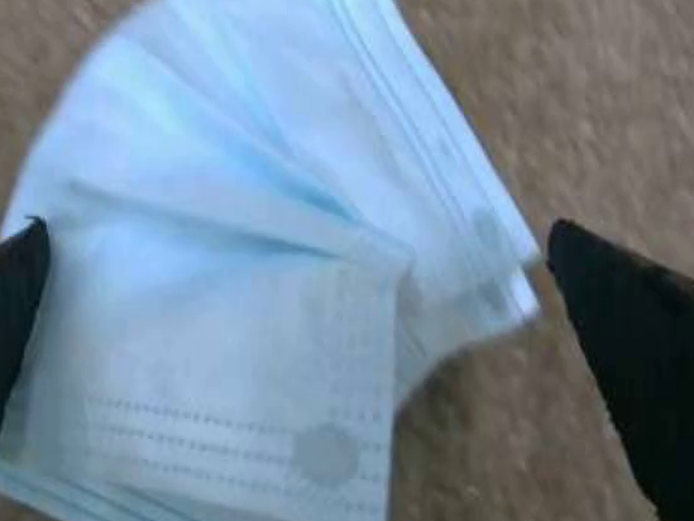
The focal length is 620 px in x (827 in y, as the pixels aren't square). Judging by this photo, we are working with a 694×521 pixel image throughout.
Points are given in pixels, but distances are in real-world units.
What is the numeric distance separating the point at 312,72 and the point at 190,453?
69 millimetres

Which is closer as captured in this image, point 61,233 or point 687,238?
point 61,233

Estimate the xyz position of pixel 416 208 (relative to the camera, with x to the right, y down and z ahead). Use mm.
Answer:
(15, -9, 141)

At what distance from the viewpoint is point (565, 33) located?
0.193 metres

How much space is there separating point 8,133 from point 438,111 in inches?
4.29

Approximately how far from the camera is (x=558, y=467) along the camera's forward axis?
169mm

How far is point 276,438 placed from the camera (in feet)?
0.392

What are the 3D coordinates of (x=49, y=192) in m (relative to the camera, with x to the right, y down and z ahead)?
(-0.066, -0.011, 0.129)

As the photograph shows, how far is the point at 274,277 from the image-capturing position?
12.7 centimetres

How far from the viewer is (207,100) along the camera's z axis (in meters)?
0.134

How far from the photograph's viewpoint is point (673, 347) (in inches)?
4.01

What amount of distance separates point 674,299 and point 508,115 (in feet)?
0.290

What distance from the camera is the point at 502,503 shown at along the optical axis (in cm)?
16.4

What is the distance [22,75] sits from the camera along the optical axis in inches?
6.00

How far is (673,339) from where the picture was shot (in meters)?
0.102

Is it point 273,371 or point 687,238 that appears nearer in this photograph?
point 273,371

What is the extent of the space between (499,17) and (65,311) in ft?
0.450

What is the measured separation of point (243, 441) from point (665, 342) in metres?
0.074

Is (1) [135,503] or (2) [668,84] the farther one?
(2) [668,84]

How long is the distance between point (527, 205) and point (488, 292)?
0.039 meters

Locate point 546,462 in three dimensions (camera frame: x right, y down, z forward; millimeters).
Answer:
(50, 39, 168)
